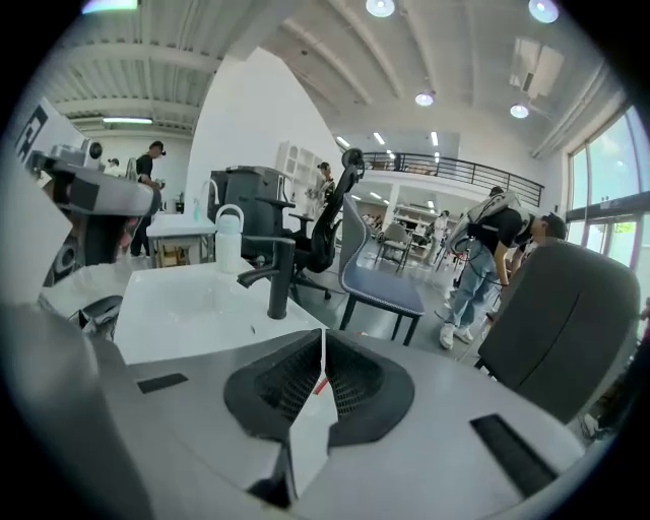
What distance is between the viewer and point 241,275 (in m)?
0.234

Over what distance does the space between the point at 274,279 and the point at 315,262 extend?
0.680m

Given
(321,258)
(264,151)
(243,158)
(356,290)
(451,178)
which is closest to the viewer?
(356,290)

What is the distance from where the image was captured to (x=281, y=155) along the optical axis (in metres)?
2.487

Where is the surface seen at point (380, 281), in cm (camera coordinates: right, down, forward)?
(29.8, 14.1, 79.5)

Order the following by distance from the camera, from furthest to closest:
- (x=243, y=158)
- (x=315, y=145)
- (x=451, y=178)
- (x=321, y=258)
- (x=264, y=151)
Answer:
1. (x=451, y=178)
2. (x=315, y=145)
3. (x=264, y=151)
4. (x=243, y=158)
5. (x=321, y=258)

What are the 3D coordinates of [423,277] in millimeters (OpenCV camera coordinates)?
(1746, 392, 2450)

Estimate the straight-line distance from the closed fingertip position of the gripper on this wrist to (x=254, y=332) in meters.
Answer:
0.271

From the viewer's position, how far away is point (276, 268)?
300 mm

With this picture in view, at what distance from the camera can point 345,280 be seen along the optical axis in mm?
659

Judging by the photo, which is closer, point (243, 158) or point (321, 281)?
point (321, 281)

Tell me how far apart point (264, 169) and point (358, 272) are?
136.4cm

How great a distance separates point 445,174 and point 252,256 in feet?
18.175

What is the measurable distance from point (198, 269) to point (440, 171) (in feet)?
18.877

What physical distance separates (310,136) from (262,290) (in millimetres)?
3546

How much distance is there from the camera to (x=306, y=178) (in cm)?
298.8

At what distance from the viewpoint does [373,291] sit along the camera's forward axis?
66.5cm

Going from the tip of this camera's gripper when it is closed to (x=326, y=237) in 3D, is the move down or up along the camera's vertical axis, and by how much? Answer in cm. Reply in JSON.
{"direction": "up", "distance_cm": 17.8}

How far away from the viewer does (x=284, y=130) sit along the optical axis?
90.93 inches

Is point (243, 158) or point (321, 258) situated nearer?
point (321, 258)

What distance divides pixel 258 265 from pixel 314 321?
1.370 m

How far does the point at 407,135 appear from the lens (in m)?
4.049

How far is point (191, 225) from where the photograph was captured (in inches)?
32.70

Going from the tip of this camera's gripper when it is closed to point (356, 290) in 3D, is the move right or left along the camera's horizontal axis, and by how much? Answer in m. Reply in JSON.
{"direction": "right", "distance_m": 0.145}

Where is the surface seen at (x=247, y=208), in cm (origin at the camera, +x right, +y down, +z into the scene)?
(-76.5, -46.4, 137.7)

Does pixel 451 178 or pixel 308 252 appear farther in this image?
pixel 451 178

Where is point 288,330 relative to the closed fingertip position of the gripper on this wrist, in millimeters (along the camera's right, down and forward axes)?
(-71, 108, 200)
